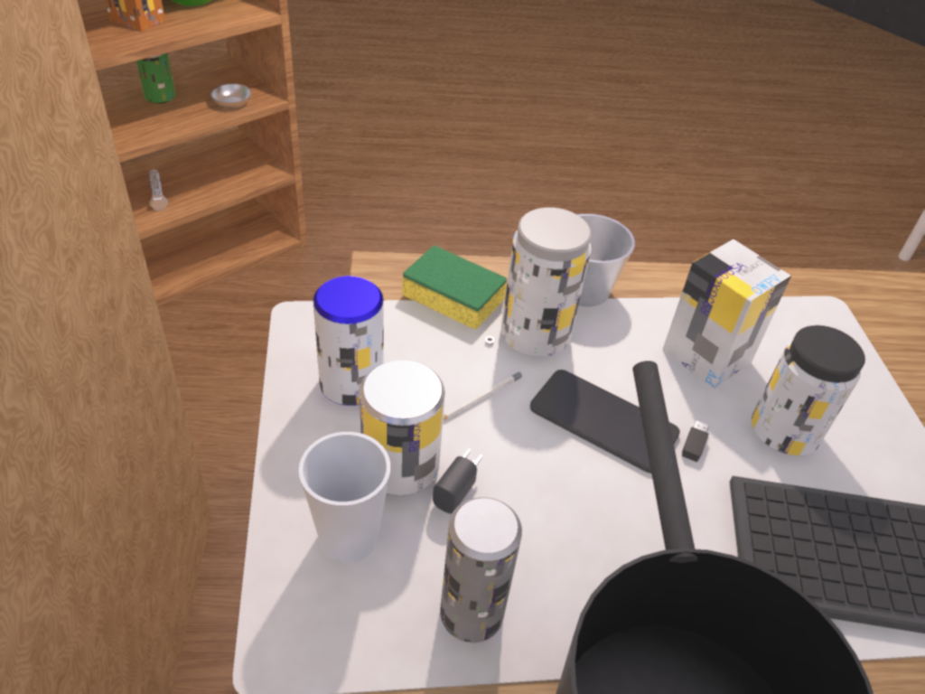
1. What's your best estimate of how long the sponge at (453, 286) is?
110mm
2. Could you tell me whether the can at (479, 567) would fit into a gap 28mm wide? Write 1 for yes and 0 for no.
0
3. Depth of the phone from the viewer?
827mm
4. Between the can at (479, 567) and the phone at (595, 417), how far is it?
296mm
